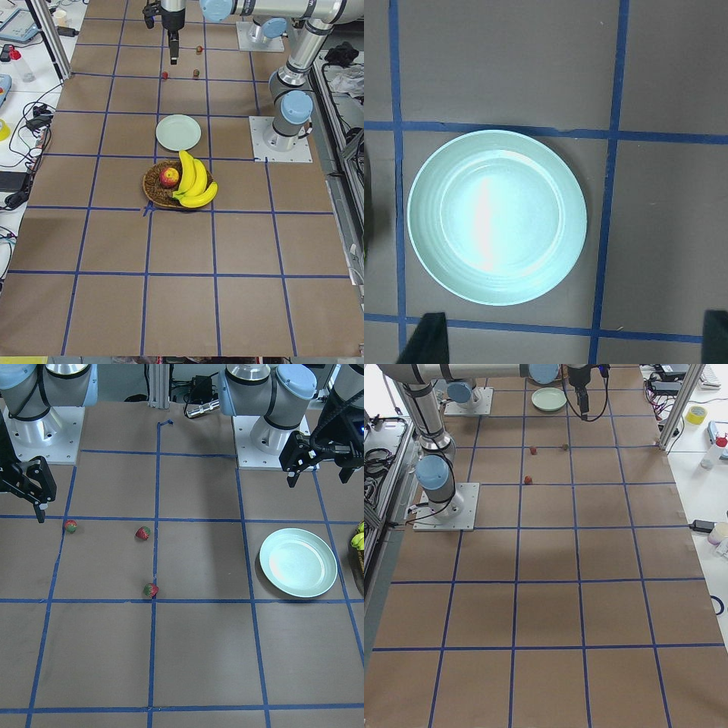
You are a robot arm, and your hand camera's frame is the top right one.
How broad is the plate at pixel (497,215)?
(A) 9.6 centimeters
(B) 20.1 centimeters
B
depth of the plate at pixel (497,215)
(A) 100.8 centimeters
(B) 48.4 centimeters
B
